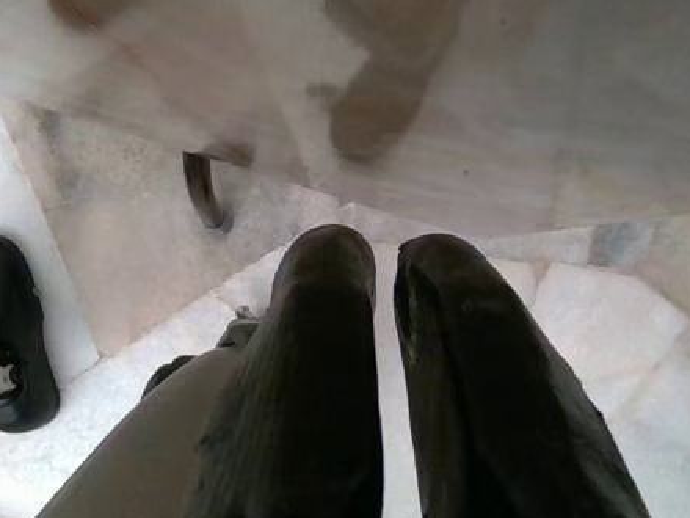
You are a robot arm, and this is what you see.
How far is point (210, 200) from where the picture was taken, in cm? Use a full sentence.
In camera coordinates, point (210, 200) has a depth of 57.6cm.

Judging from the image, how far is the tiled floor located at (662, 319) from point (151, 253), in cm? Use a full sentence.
In the real scene, the tiled floor located at (662, 319) and point (151, 253) are separated by 52.9cm, point to point.

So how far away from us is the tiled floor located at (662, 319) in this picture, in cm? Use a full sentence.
Looking through the camera, the tiled floor located at (662, 319) is about 65.9cm away.

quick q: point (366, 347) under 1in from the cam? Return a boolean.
False

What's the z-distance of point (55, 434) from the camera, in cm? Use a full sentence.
The range from the camera to point (55, 434) is 65.7cm.

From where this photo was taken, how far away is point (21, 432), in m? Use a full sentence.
The distance from the camera to point (21, 432) is 0.630m.

